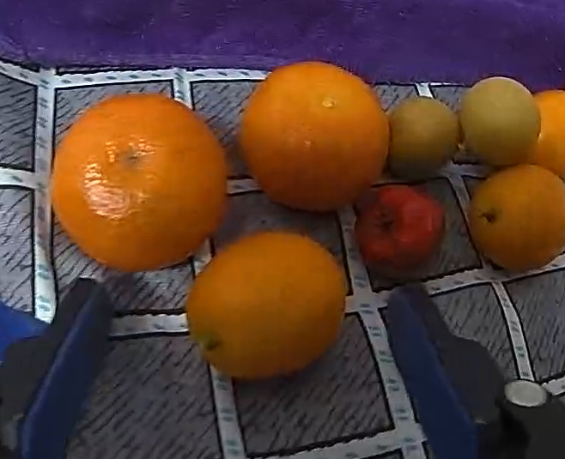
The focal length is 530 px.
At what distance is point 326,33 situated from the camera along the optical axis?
0.152m

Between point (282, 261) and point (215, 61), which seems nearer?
point (282, 261)

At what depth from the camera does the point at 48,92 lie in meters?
0.142

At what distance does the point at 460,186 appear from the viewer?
0.162 meters

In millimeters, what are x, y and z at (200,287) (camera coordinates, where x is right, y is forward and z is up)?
(-17, 108, -12)

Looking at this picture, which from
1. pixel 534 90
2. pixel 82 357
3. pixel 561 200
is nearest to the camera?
pixel 82 357

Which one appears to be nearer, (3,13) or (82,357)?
(82,357)

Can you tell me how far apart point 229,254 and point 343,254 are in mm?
41

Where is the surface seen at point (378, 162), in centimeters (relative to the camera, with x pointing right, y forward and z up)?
(2.5, 13.6, 1.7)

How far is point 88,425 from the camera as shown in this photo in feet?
0.339

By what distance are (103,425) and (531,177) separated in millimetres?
127

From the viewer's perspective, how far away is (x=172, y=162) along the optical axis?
0.111 metres

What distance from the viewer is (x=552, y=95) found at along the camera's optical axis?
0.521 feet

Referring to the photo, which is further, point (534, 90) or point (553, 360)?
point (534, 90)

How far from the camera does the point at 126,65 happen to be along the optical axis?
150 millimetres

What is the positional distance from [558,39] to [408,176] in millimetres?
87

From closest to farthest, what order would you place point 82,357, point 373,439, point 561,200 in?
1. point 82,357
2. point 373,439
3. point 561,200

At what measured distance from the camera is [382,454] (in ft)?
0.378

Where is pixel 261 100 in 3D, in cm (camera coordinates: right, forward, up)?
(-0.5, 13.1, 3.3)

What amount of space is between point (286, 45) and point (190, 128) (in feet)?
0.179

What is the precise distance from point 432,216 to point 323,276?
0.038 meters

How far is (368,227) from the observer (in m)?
0.134

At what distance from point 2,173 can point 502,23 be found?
0.537 ft
